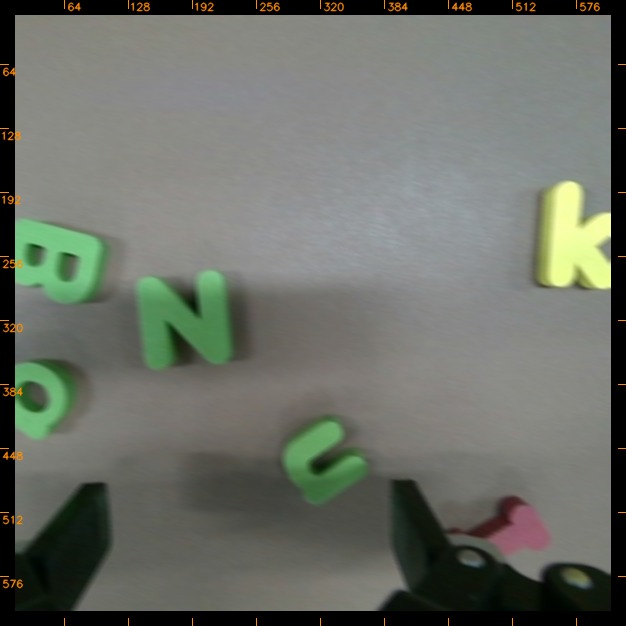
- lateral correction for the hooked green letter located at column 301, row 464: 17 millimetres to the right
